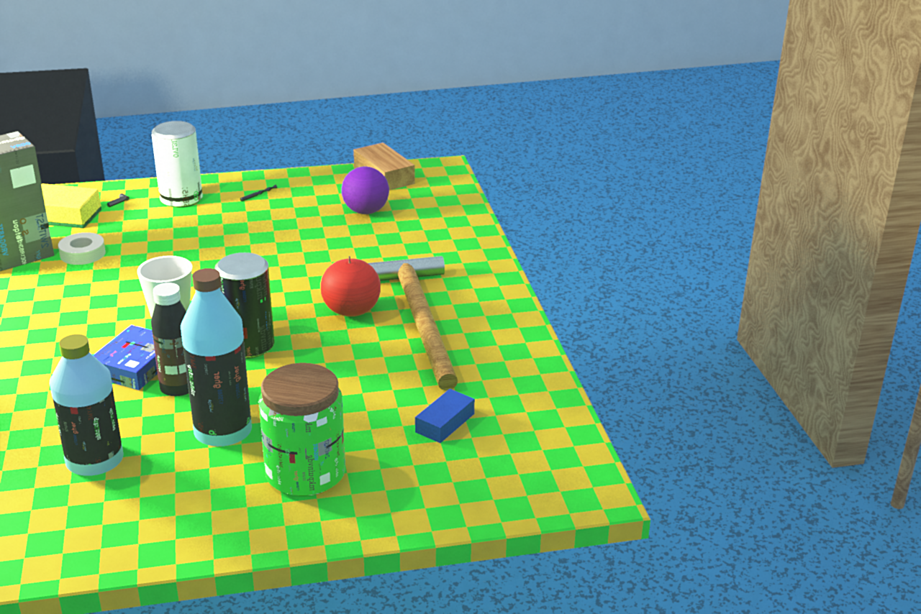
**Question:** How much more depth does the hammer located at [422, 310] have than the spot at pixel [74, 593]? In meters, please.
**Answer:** 0.42 m

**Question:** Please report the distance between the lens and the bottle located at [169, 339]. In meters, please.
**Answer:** 1.43 m

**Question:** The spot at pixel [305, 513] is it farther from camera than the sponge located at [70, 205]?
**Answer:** Nope

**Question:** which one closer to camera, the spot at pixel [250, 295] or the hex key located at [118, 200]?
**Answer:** The spot at pixel [250, 295]

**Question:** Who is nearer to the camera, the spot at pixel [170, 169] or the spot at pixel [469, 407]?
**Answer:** The spot at pixel [469, 407]

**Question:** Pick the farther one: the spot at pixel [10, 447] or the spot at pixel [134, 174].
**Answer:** The spot at pixel [134, 174]

